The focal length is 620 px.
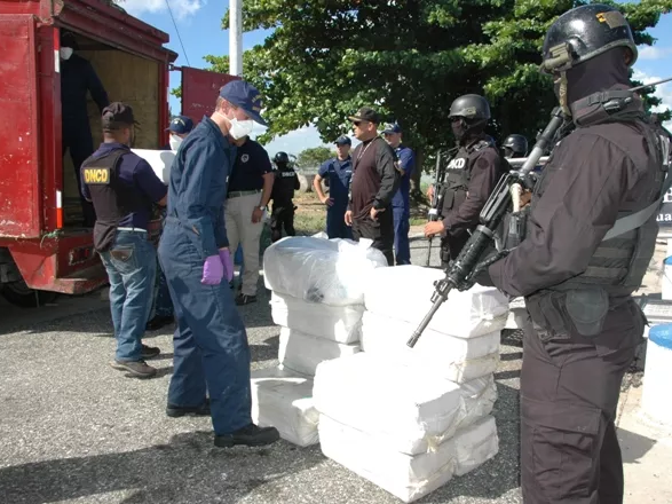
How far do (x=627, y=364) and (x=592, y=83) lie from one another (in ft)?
3.20

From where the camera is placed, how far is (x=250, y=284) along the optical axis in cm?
659

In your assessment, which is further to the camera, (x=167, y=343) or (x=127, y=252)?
(x=167, y=343)

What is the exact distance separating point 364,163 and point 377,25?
38.6 feet

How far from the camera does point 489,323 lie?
3120 mm

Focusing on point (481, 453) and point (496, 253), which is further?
point (481, 453)

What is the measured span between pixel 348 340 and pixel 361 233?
225 centimetres

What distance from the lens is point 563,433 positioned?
2031 millimetres

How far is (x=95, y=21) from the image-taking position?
5318mm

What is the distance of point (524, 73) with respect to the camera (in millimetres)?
13595

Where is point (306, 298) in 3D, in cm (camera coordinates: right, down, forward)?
(-17, 27, 366)

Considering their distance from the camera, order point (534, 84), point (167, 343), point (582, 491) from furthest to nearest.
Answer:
point (534, 84), point (167, 343), point (582, 491)

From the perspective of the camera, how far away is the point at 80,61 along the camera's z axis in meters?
6.22

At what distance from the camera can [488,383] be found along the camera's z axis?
323cm

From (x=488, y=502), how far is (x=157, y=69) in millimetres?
5781

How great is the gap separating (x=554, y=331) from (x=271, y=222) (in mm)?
8472

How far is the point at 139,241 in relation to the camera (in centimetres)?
451

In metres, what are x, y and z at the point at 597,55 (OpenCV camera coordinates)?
(0.88, -0.66, 2.07)

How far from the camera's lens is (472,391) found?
3099 mm

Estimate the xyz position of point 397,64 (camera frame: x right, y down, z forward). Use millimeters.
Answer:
(1452, -4392, 14538)

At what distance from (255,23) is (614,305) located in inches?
619

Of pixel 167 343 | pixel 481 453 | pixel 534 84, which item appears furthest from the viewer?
pixel 534 84

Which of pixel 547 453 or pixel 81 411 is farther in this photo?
pixel 81 411
